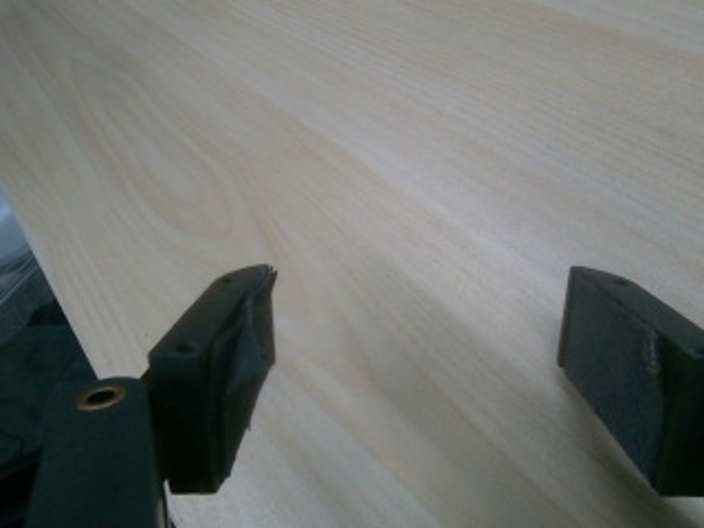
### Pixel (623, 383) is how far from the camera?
75 millimetres.

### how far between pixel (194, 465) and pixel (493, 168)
112 millimetres.

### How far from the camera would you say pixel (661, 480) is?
68 millimetres.

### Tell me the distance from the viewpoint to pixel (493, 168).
141 millimetres.

